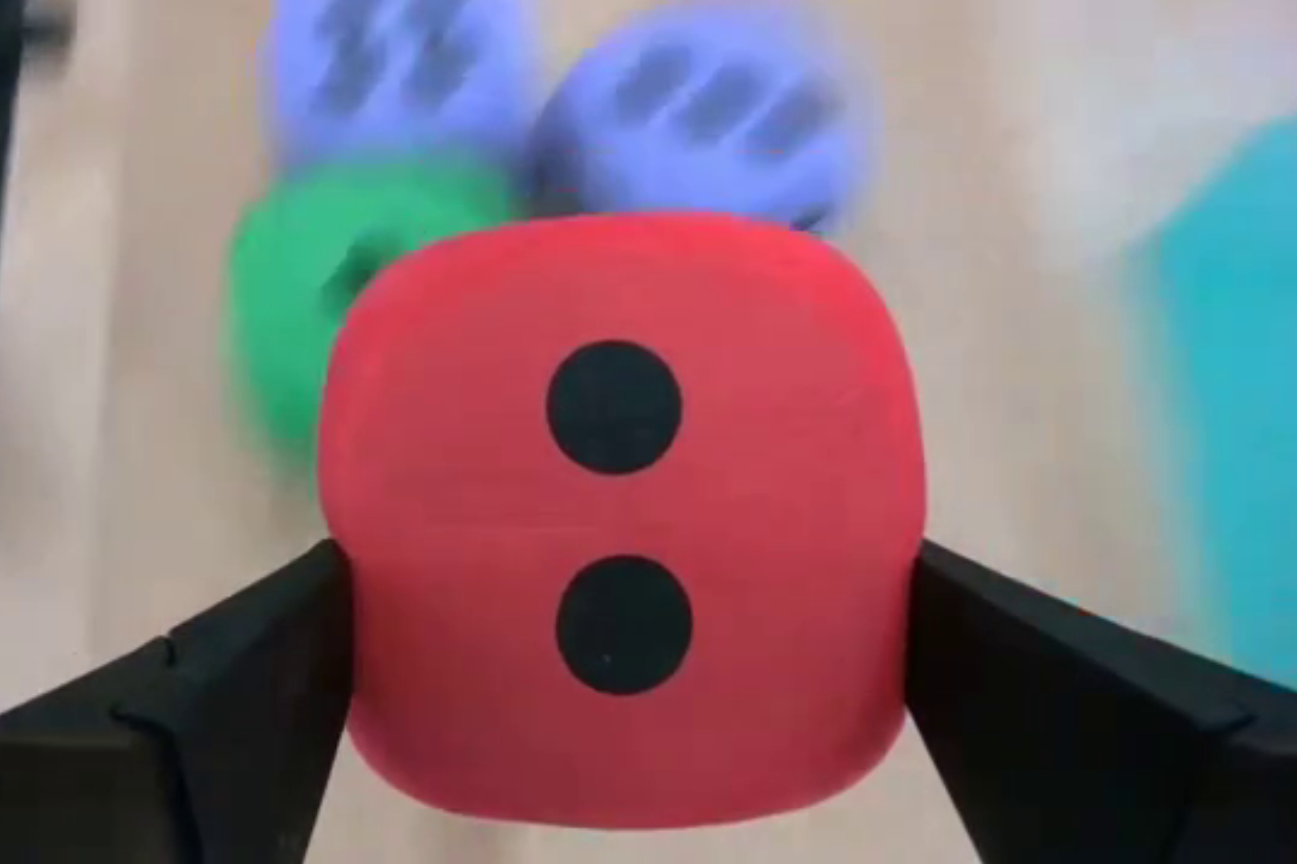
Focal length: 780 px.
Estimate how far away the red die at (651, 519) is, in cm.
9.3
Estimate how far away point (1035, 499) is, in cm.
27.1
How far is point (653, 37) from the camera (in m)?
0.22
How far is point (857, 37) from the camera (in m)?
0.32
